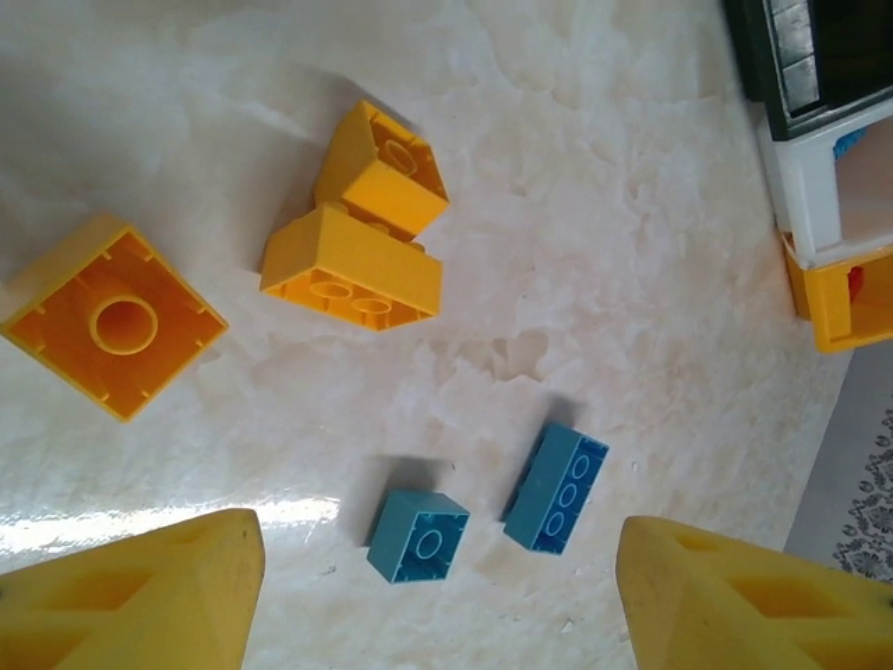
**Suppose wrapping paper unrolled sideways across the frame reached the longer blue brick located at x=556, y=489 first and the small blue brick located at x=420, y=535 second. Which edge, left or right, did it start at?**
Right.

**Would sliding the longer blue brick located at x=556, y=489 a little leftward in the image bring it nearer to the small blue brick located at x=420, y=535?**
Yes.

